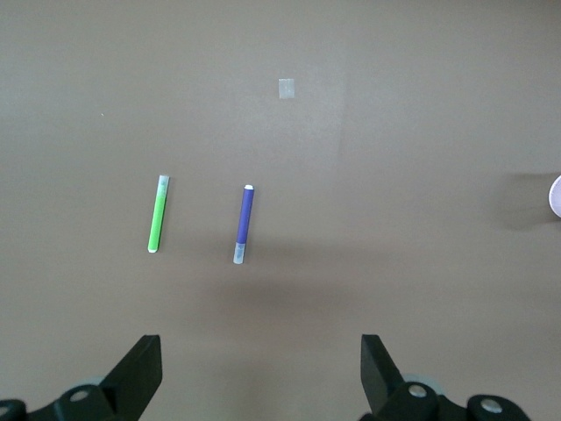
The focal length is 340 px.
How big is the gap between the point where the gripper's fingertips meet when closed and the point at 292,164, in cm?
41.0

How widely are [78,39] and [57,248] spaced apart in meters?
0.348

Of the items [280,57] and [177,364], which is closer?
[280,57]

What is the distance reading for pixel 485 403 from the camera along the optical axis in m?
0.097

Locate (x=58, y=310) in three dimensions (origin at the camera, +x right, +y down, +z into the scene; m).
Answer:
(-0.403, 0.173, 0.603)

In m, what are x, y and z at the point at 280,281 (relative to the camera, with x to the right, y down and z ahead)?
(-0.005, 0.115, 0.576)

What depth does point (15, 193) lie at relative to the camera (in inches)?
22.71

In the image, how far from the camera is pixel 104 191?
0.569 meters

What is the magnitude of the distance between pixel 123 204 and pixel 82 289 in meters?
0.173

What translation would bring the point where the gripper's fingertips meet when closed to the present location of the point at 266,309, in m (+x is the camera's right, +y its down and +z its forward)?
(-0.019, 0.101, 0.420)

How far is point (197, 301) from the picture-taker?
58.8 centimetres

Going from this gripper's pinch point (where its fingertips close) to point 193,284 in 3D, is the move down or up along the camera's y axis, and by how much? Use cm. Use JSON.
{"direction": "down", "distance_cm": 5.9}

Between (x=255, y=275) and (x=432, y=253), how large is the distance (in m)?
0.296

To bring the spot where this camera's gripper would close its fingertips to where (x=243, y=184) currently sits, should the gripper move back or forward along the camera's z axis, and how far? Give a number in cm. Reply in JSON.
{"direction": "forward", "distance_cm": 39.2}

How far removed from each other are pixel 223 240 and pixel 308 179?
0.175 m

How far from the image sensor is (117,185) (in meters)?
0.566

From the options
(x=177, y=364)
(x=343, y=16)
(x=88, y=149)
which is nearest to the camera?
(x=343, y=16)

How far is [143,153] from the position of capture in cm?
55.7

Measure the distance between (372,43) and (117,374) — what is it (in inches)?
21.46

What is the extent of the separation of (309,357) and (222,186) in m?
0.332

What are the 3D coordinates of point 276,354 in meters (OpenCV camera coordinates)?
(-0.012, 0.247, 0.595)

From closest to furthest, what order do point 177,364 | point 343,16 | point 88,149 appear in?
point 343,16
point 88,149
point 177,364

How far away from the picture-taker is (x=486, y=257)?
0.554 meters

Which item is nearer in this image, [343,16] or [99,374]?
[343,16]

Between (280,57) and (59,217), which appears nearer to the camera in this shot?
(280,57)

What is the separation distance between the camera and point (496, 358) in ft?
1.894

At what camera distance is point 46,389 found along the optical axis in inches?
24.66
